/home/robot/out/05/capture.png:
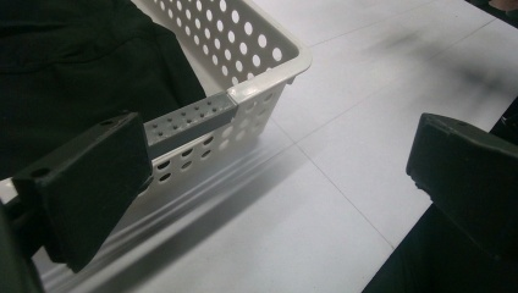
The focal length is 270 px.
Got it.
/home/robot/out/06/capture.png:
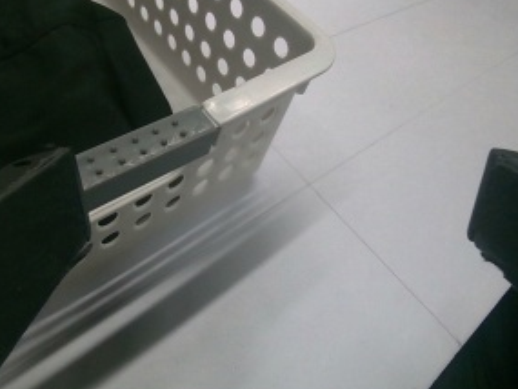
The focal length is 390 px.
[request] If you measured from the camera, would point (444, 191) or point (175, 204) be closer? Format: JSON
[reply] {"answer": "point (175, 204)"}
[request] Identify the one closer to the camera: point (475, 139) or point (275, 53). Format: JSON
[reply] {"answer": "point (275, 53)"}
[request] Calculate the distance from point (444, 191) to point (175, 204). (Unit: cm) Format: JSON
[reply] {"answer_cm": 16.2}
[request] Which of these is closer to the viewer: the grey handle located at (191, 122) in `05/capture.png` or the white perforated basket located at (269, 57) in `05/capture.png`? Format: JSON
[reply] {"answer": "grey handle"}
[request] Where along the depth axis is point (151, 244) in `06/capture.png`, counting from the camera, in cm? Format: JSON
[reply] {"answer_cm": 17.7}
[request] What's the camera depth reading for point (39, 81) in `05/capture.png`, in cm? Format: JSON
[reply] {"answer_cm": 18.0}
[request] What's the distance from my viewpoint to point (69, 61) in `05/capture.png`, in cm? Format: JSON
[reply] {"answer_cm": 19.3}
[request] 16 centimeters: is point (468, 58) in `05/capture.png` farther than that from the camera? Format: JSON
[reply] {"answer": true}
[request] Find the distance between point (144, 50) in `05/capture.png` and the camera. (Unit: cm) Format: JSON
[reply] {"answer_cm": 20.5}
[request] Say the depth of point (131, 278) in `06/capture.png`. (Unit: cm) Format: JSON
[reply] {"answer_cm": 16.6}
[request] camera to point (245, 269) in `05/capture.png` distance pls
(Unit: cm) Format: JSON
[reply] {"answer_cm": 15.7}
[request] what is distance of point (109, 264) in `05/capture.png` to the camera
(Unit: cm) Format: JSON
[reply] {"answer_cm": 14.4}
